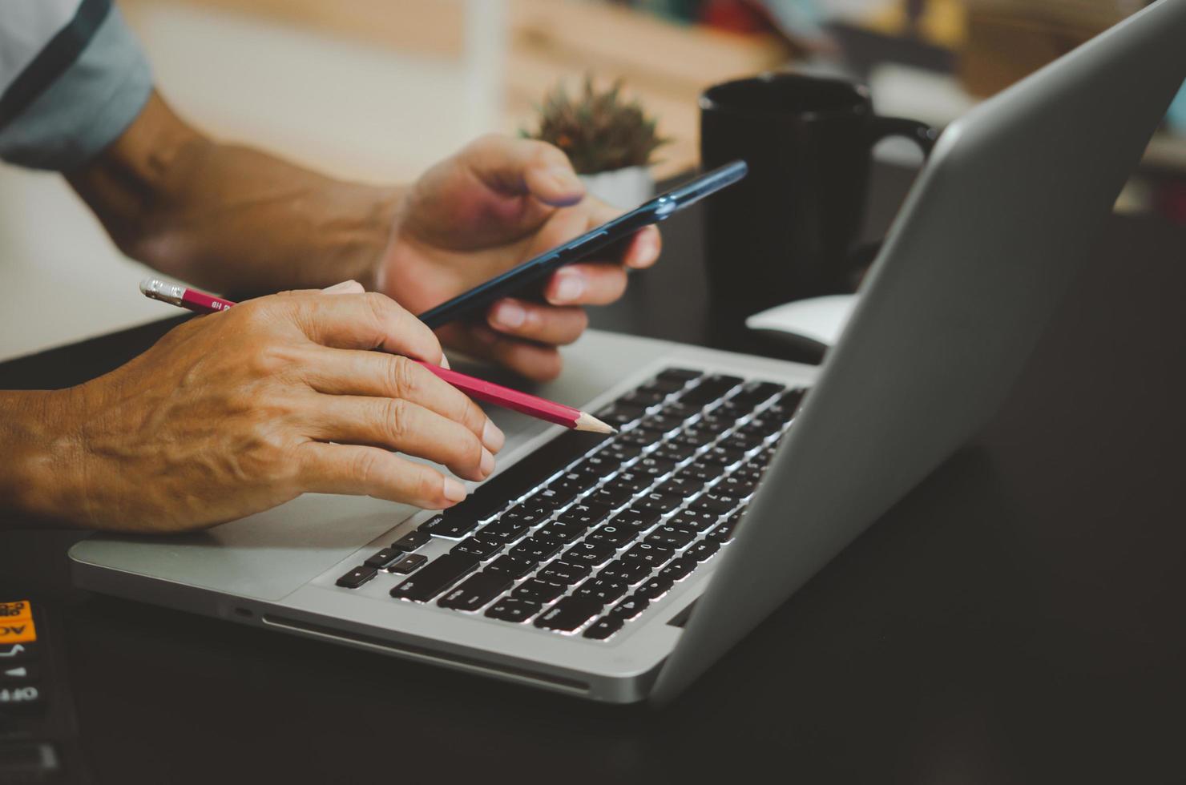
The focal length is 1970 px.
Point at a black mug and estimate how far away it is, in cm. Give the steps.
Pixel: (790, 185)
Edges: (755, 311), (818, 78)
Size in pixels = √((818 - 755)² + (311 - 78)²) = 241 px
True size ≈ 12.2 cm
Depth = focal length × true size / size in pixels = 1970 × 12.2 / 241 = 99.7 cm
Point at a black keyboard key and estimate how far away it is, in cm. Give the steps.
Pixel: (526, 473)
Edges: (446, 517), (603, 434)
Size in pixels = √((603 - 446)² + (517 - 434)²) = 178 px
True size ≈ 6.8 cm
Depth = focal length × true size / size in pixels = 1970 × 6.8 / 178 = 75.3 cm
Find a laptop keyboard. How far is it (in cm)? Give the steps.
Pixel: (600, 510)
Edges: (340, 585), (803, 392)
Size in pixels = √((803 - 340)² + (585 - 392)²) = 502 px
True size ≈ 18.4 cm
Depth = focal length × true size / size in pixels = 1970 × 18.4 / 502 = 72.2 cm
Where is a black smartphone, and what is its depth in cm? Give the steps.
Pixel: (583, 244)
Edges: (425, 323), (745, 166)
Size in pixels = √((745 - 425)² + (323 - 166)²) = 356 px
True size ≈ 14.4 cm
Depth = focal length × true size / size in pixels = 1970 × 14.4 / 356 = 79.7 cm
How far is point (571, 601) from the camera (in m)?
0.658
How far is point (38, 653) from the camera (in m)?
0.649
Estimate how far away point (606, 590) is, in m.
0.665
